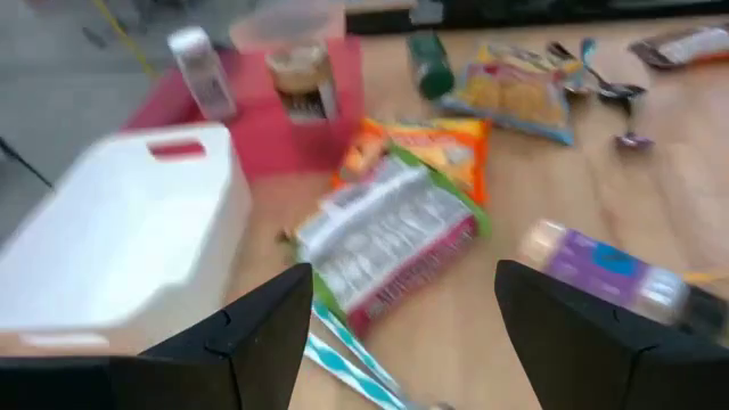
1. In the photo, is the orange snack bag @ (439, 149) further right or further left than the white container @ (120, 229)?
right
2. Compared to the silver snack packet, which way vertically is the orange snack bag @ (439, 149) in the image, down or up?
up
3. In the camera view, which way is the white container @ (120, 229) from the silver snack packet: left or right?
left
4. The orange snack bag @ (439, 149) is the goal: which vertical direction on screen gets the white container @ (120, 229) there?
up
